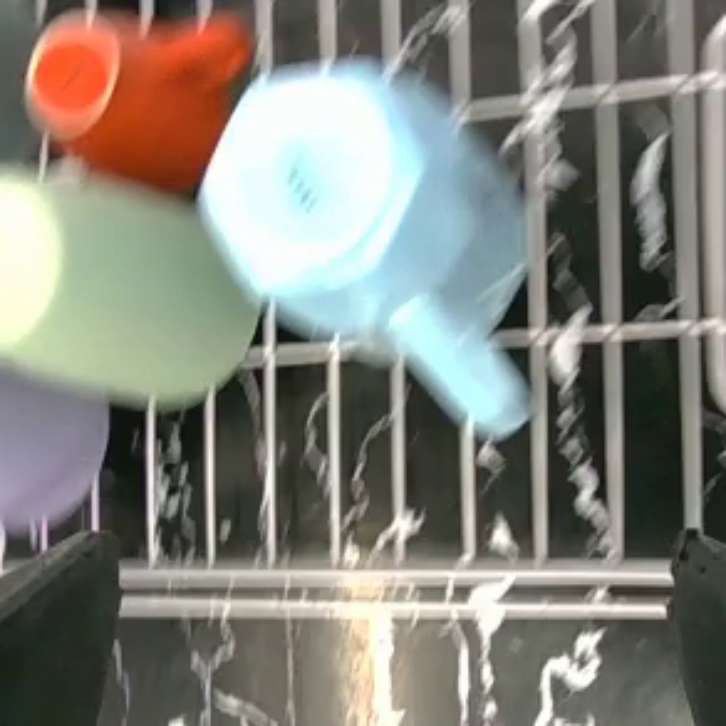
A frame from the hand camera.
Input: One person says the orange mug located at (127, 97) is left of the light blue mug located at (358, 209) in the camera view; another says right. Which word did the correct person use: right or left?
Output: Left
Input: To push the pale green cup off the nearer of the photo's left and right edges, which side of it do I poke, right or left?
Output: Right
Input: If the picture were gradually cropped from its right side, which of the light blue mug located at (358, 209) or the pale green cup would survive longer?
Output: The pale green cup
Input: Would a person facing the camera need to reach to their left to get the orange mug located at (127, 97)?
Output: No
